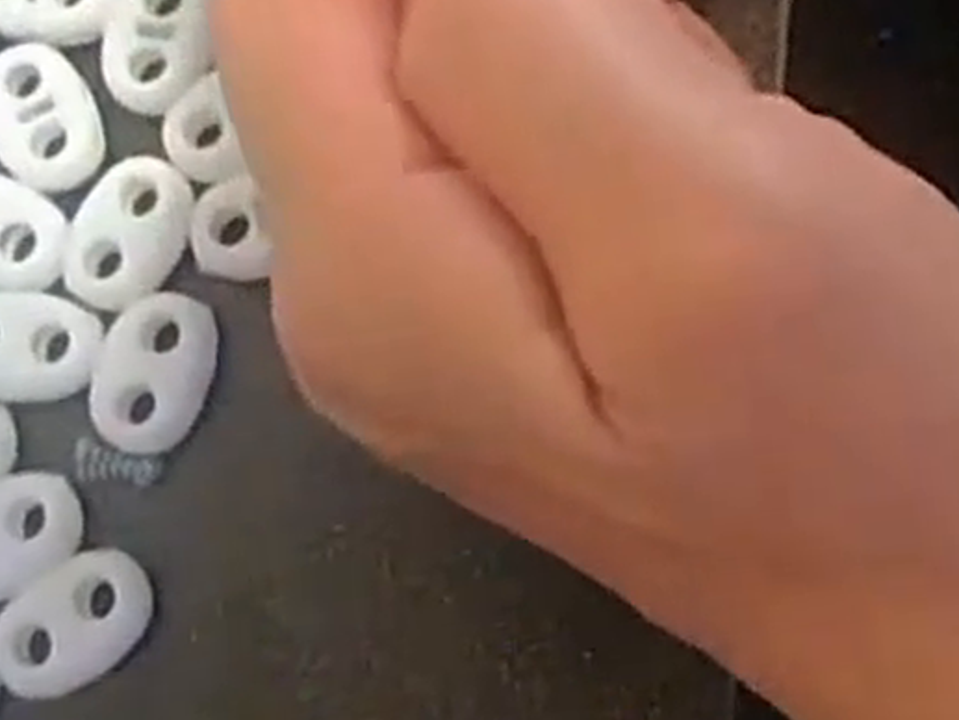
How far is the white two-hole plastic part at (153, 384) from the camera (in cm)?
20.5
